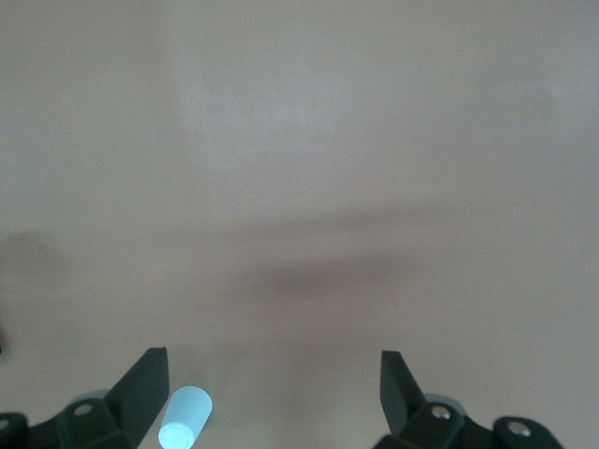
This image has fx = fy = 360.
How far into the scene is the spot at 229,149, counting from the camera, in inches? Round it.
~22 in

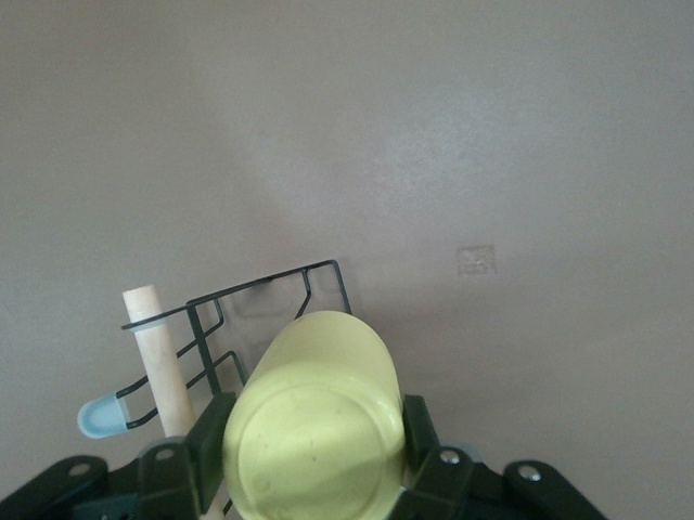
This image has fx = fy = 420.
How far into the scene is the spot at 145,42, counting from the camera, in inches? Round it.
~14 in

